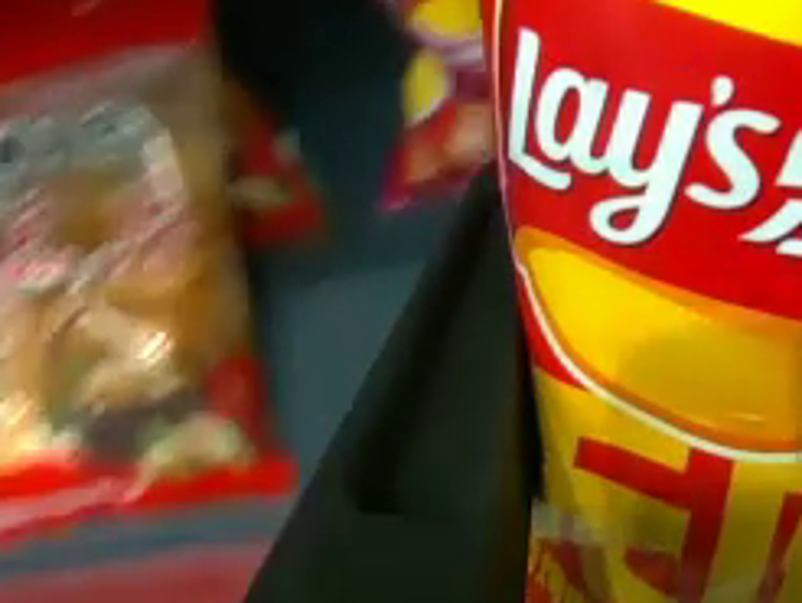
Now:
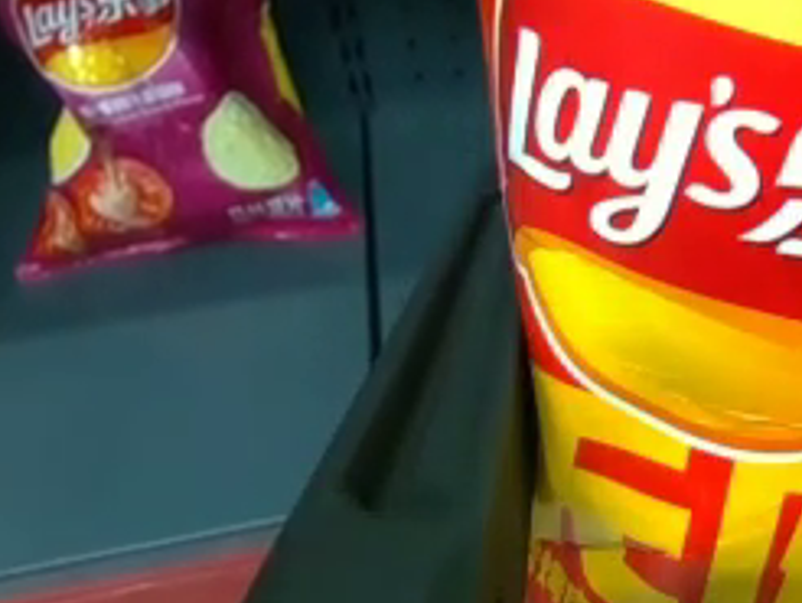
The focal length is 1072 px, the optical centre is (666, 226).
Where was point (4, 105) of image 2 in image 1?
[355, 18]
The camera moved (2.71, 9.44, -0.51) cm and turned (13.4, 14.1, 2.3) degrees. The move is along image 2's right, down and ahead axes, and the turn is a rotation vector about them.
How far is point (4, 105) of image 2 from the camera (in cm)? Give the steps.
In image 1: (355, 18)
Lens distortion: small
With the camera's turn undone = (355, 18) rotated by (-13.4, -14.1, -2.3) degrees = (44, 283)
Shift in y = 283 − 105 = 178 px
Pixels from centre = 283 − 226 = 57 px
Depth = (focal length × move down − pixels from centre × move ahead) / shift = (1072 × 9.44 − 57 × (-0.51)) / 178 = (10119.68 − (-29.07)) / 178 = 10148.75 / 178 = 57.0 cm
